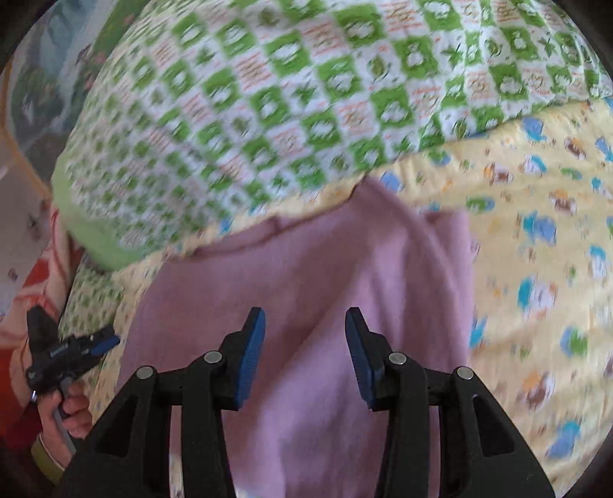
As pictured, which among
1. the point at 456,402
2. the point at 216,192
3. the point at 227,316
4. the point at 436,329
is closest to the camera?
the point at 456,402

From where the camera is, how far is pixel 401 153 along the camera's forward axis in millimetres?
250

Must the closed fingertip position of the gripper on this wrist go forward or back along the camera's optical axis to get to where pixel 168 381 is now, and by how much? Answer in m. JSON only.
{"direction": "back", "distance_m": 0.066}

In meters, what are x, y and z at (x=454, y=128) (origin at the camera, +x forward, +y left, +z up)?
(0.209, -0.179, 0.149)

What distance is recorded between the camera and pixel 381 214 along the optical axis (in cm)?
20.1

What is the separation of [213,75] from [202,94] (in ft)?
0.092

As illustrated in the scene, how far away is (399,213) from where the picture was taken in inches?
7.41

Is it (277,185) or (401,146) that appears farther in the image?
(277,185)

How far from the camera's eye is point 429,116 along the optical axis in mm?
208

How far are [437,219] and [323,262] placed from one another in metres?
0.110

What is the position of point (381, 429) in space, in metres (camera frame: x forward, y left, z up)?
(0.120, -0.052, -0.119)

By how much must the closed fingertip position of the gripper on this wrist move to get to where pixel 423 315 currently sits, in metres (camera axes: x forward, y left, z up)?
(0.015, -0.082, -0.007)

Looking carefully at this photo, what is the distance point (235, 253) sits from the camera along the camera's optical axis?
0.290m

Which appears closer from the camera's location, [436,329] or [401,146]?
[436,329]

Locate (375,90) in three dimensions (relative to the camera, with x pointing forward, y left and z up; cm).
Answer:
(20.1, -7.7, 17.5)

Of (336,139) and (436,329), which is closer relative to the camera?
(436,329)

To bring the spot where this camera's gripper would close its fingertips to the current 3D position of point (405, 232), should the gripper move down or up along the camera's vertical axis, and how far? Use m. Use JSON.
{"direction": "up", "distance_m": 0.053}

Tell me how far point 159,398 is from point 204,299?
22.6cm

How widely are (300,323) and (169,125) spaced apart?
297 mm

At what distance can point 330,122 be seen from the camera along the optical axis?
24.0 centimetres

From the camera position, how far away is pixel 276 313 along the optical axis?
21.5cm

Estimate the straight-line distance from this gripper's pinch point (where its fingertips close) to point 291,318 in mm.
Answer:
80

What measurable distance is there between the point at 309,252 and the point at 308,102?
16.7 centimetres

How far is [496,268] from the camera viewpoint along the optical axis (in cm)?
13.9

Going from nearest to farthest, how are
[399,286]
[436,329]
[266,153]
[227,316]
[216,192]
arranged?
1. [436,329]
2. [399,286]
3. [227,316]
4. [266,153]
5. [216,192]

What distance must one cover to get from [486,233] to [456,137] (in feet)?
0.464

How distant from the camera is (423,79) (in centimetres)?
17.6
